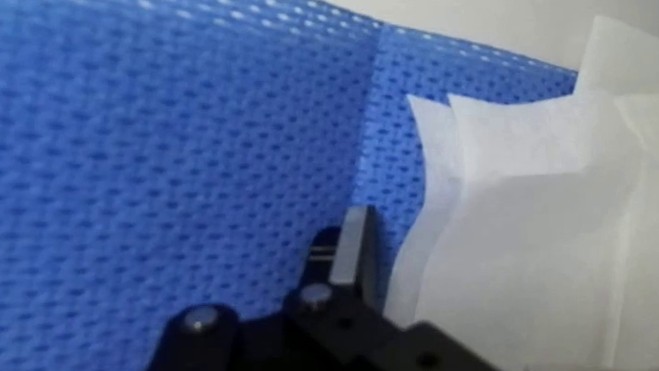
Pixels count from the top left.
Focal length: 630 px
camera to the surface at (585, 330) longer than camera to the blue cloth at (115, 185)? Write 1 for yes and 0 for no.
1
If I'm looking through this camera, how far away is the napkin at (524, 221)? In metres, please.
About 0.18 m.
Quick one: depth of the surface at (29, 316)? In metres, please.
I'd estimate 0.13 m.
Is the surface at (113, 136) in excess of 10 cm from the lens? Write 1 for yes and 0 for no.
1
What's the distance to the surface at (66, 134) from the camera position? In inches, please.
The depth is 5 in.
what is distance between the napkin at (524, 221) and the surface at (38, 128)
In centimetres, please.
12 cm
